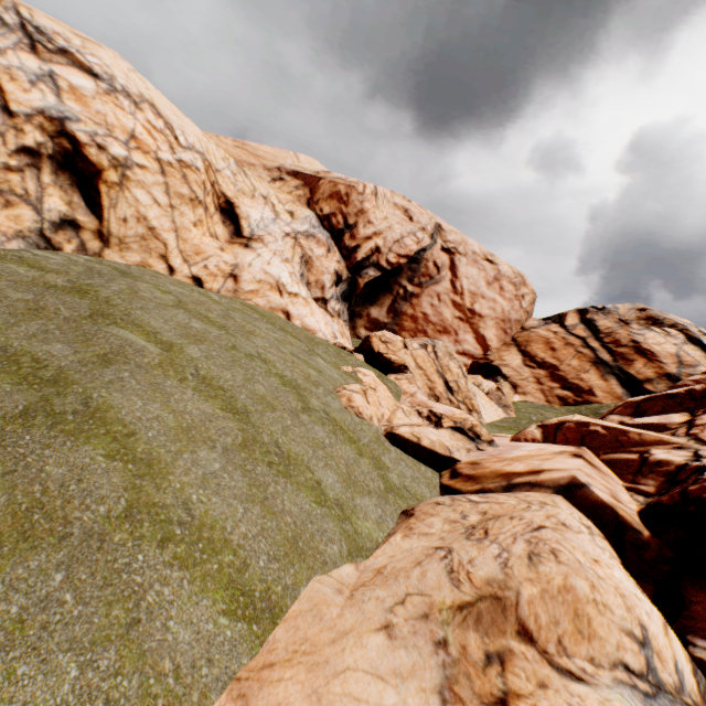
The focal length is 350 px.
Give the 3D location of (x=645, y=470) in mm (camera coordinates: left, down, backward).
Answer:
(-10105, 4054, -12180)

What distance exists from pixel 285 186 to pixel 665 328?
3877 cm

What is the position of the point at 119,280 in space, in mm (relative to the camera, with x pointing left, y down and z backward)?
(9031, -2797, -13664)

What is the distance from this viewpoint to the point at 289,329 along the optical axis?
67.1 feet

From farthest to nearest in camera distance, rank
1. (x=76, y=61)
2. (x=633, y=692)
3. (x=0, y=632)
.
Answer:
(x=76, y=61) → (x=633, y=692) → (x=0, y=632)

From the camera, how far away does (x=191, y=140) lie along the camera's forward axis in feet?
68.9

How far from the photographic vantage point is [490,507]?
917 centimetres

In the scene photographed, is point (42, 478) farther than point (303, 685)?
Yes

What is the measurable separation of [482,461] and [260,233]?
21.8 meters

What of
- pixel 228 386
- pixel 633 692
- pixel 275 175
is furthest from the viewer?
pixel 275 175

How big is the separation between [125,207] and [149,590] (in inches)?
729

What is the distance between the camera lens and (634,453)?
13016 millimetres

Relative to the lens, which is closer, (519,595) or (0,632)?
(0,632)

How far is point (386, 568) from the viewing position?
686 centimetres

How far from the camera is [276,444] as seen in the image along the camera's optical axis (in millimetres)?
9320

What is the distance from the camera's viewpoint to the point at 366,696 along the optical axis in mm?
4582

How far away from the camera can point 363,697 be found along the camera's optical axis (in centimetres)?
457

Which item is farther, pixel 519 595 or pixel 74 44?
pixel 74 44

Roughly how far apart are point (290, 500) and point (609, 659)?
5.92m

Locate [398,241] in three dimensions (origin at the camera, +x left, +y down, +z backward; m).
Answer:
(-4.32, -10.56, -33.28)

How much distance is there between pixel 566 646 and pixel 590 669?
0.33 metres

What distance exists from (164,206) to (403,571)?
2077cm

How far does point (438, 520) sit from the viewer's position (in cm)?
878
